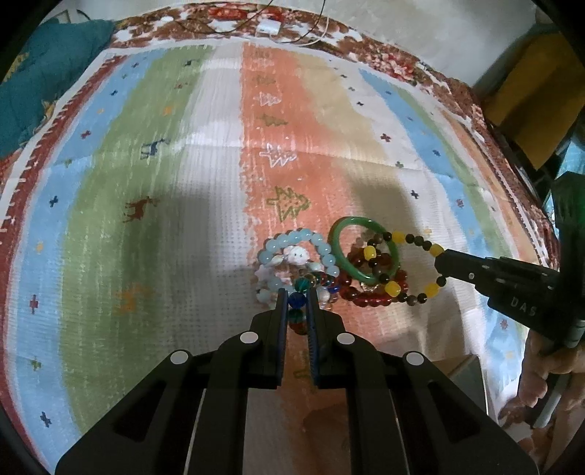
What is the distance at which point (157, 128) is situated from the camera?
21.2 cm

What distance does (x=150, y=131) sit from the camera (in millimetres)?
207

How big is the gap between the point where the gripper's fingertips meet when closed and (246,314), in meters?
0.053

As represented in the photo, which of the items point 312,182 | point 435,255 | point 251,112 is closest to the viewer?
point 435,255

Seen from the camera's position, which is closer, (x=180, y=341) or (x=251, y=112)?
(x=180, y=341)

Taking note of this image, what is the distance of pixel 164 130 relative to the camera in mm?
213

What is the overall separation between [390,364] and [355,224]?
181mm

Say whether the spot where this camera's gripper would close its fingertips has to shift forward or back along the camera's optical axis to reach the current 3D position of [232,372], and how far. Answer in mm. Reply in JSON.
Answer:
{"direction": "back", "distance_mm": 75}

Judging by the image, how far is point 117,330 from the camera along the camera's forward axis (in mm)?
121

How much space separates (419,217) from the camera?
0.891 feet

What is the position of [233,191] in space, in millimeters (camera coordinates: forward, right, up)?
(205, -59, 47)

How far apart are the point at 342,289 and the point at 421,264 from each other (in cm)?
11.6

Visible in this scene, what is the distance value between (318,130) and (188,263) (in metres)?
0.242

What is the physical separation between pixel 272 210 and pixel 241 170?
0.057 m

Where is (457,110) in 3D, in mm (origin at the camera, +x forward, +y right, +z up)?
(684, 721, 589)

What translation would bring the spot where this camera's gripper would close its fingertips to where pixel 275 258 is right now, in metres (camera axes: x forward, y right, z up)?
(0.057, -0.017, 0.020)

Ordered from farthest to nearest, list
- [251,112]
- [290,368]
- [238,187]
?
[251,112] → [238,187] → [290,368]

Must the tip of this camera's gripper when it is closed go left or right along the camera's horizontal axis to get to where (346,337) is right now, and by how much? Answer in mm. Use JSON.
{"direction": "right", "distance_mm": 19}

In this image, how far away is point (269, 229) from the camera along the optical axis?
19.9 centimetres

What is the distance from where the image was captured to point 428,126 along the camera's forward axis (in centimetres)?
44.6

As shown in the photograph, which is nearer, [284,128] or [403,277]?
[403,277]

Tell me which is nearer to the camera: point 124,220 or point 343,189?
point 124,220

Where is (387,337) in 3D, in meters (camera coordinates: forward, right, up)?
(0.187, 0.087, -0.091)

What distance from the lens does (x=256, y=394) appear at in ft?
0.447

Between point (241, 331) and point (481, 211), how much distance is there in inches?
19.74

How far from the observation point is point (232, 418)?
0.039 metres

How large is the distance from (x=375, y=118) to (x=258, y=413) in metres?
0.462
